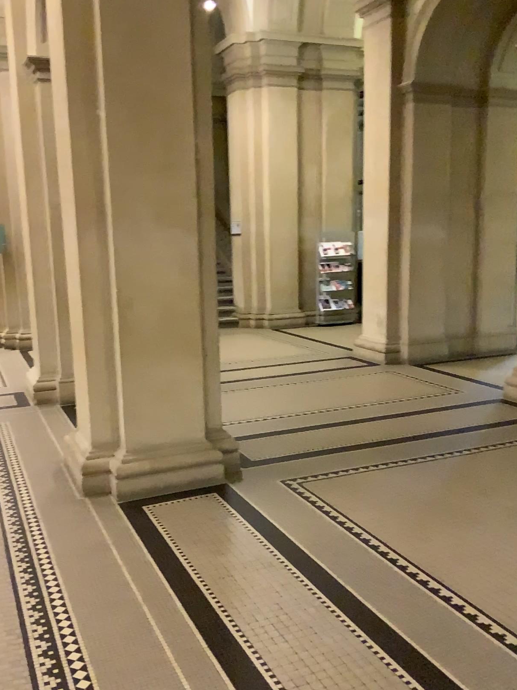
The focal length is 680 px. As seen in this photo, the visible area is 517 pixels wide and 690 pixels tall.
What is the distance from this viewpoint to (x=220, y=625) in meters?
2.82

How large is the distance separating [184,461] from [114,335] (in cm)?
92

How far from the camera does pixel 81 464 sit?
4.45 m

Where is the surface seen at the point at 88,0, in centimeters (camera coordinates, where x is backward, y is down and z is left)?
(-385, -195, 97)

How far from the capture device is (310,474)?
457cm

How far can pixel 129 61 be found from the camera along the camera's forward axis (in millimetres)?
3975

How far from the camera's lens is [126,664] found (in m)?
2.58

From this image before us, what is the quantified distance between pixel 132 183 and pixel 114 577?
2.24m

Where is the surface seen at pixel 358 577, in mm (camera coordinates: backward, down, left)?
(-3205, 1082, -466)

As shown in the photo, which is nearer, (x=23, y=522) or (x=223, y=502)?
(x=23, y=522)

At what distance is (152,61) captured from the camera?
158 inches

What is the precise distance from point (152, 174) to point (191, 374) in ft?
4.14

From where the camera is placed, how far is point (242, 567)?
10.9 ft

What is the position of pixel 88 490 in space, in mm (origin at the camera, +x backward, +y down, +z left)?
(-4359, 930, 1094)

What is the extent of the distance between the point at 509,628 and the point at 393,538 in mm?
870

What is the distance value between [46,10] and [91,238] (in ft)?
5.02

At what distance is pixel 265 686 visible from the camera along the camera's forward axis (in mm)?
2442

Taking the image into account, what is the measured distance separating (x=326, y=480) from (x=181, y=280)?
1.59 meters

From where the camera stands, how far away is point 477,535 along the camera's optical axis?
3.62 meters
